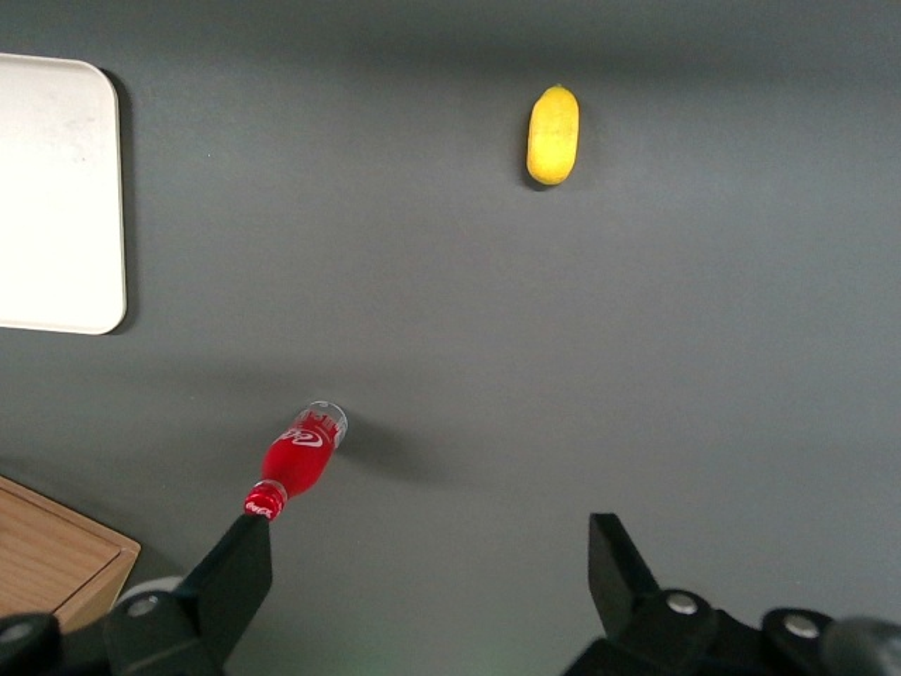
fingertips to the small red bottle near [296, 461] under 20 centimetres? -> no
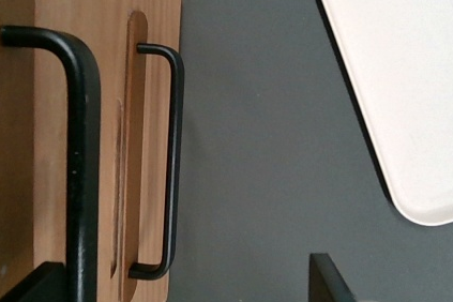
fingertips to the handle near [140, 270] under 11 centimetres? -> no
